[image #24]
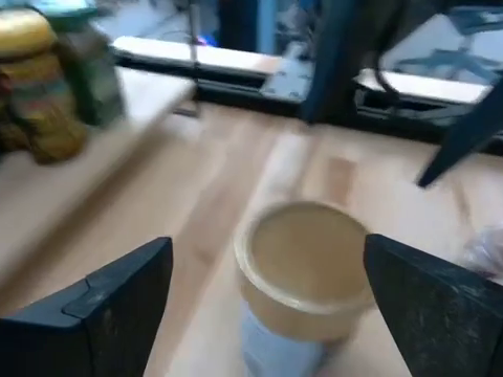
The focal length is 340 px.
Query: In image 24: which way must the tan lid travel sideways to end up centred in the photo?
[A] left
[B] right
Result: [B] right
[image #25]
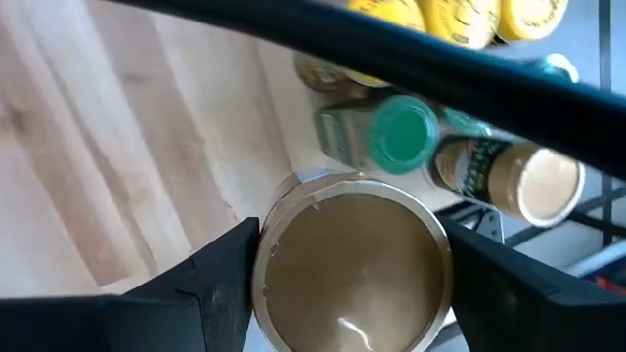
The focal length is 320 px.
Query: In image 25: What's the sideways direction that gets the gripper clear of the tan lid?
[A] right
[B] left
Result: [B] left
